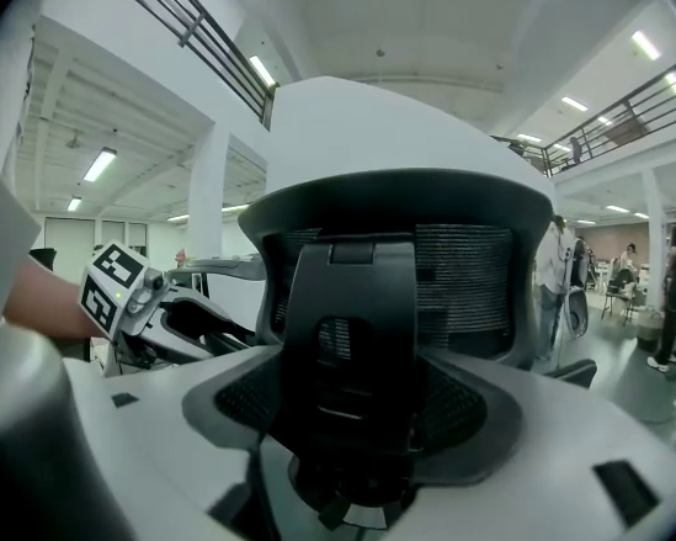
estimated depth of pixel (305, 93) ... 201.1 centimeters.
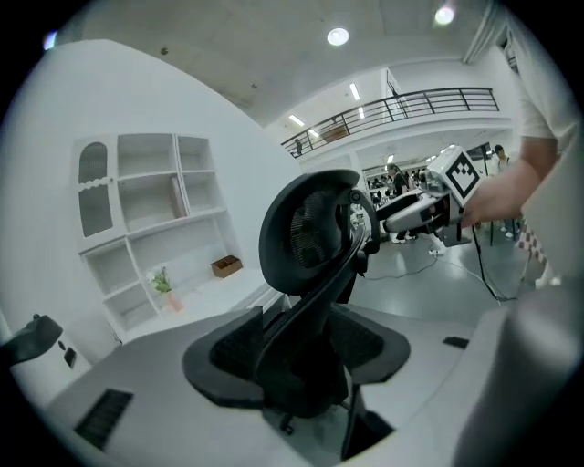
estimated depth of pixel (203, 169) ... 103.1 centimeters.
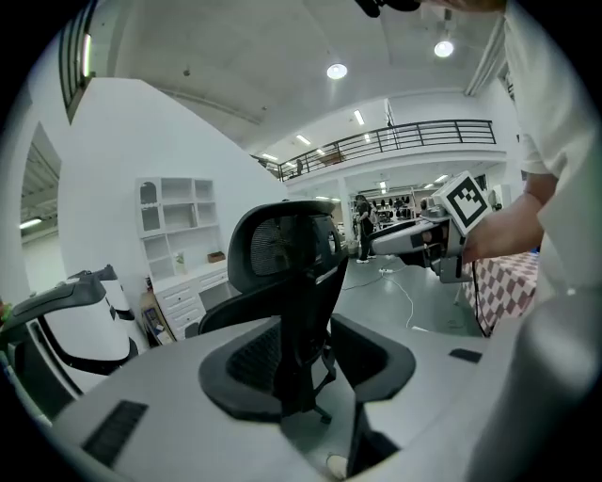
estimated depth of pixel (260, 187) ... 269.5 centimeters.
